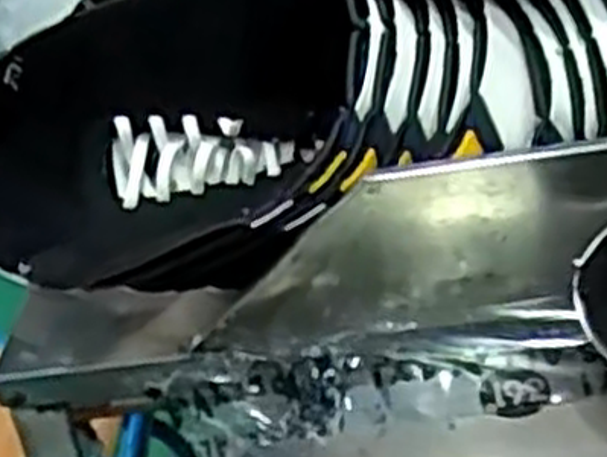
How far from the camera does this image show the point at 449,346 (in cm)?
55.9

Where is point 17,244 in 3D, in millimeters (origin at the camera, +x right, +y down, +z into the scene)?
(-137, 8, 563)

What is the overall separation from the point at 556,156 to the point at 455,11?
0.087 meters

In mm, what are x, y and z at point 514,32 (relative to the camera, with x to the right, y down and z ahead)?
(105, -97, 549)

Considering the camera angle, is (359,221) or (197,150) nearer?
(359,221)

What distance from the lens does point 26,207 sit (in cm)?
57.3

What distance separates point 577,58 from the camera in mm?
540

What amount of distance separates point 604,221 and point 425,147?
0.320 feet

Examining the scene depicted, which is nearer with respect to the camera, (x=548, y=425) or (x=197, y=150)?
(x=548, y=425)

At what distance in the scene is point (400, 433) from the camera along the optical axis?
52.4 centimetres

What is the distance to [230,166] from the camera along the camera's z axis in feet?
1.996

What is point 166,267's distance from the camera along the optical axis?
551mm

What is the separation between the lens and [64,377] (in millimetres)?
590

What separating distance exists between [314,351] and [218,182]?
4.48 inches

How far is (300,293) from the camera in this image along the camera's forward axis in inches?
22.11

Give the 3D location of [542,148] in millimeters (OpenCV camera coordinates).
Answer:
(111, -37, 515)

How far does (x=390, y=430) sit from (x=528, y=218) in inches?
4.78

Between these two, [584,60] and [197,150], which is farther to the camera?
[197,150]

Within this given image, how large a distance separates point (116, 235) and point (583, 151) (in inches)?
9.26

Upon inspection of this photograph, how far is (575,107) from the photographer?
0.546 m

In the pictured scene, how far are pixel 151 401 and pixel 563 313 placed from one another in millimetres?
219
